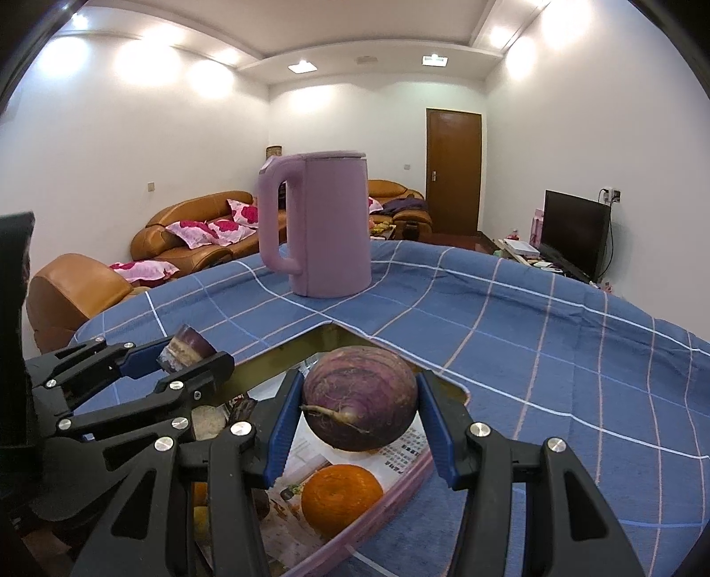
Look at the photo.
Point (267, 87) — depth? -> Looks like 338.4 centimeters.
Along the viewing direction, how far away is point (469, 101)? -> Roughly 312.9 centimeters from the viewpoint.
Which would the camera see as farther away: point (551, 303) or point (444, 259)? -> Point (444, 259) is farther.
Depth check: is point (522, 492) in front of point (255, 386) from the camera's point of view? Reply YES or NO. -> YES
